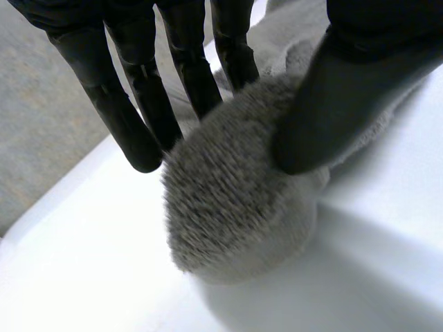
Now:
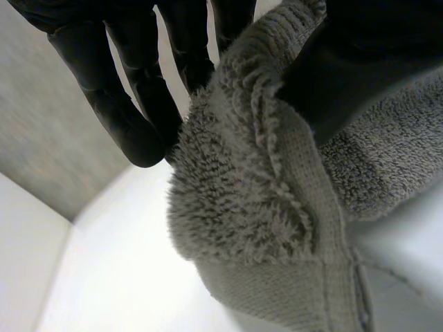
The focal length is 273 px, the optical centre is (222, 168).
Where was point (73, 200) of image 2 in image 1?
[2, 212]
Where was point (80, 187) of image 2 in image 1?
[10, 197]
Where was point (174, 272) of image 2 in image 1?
[117, 272]
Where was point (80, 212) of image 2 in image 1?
[13, 225]
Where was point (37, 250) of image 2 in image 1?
out of view
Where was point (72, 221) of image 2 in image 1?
[3, 236]
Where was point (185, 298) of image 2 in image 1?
[129, 295]
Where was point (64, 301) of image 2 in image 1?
out of view
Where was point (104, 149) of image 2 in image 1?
[38, 153]
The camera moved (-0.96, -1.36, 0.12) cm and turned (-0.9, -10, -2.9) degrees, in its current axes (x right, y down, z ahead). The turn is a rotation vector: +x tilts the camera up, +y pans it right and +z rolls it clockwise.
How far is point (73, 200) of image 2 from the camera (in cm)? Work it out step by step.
Match in image 1: (2, 212)
Lens distortion: small
Without the rotation = (2, 212) rotated by (0.9, 10, 2.9) degrees = (70, 194)
Shift in y = 194 - 200 = -6 px, too small to triangulate
Depth by eye ~ 64.2 cm
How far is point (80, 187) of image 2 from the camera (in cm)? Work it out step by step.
Match in image 1: (10, 197)
Lens distortion: small
Without the rotation = (10, 197) rotated by (0.9, 10, 2.9) degrees = (77, 181)
Shift in y = 181 - 187 = -6 px, too small to triangulate
Depth by eye ~ 63.9 cm
